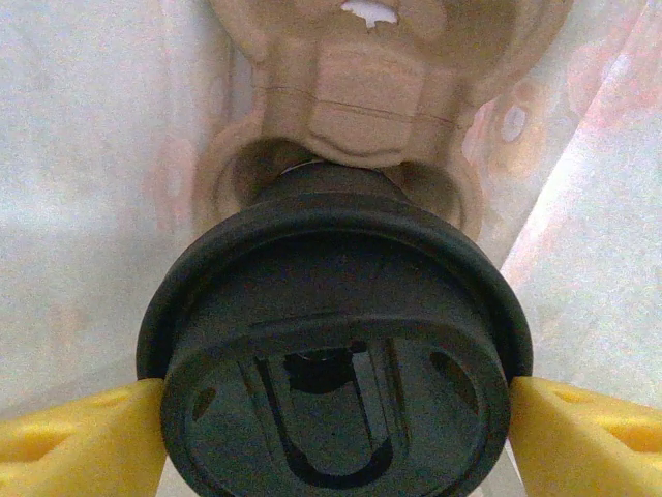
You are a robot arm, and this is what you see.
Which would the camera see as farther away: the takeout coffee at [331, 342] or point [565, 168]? point [565, 168]
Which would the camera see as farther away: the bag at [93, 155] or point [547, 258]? point [547, 258]
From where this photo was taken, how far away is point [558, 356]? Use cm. 24.7 centimetres
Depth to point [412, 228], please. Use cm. 8.7 centimetres
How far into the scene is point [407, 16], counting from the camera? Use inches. 5.6 inches
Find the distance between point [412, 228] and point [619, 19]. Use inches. 5.9 inches
